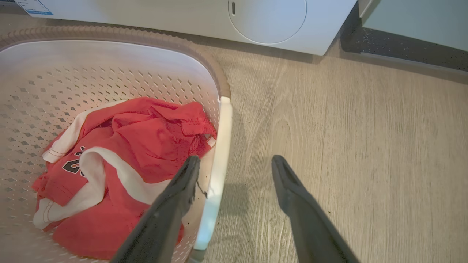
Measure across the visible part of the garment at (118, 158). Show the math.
Real size: about 20.0 cm
Endpoints: (56, 226), (169, 103)
Size in pixels = sqrt((169 - 56)^2 + (226 - 103)^2) = 167 px
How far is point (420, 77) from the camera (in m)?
0.330
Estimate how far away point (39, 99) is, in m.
0.225
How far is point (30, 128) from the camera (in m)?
0.226
